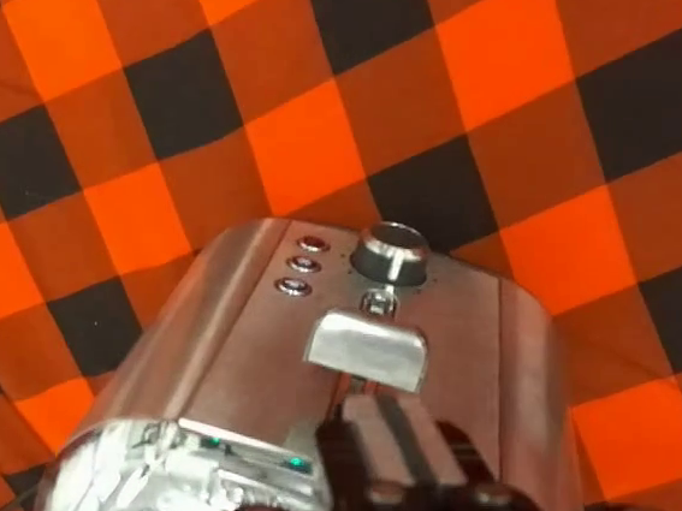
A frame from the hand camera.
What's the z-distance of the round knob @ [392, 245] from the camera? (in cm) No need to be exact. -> ~30 cm
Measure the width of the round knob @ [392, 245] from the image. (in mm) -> ~25 mm
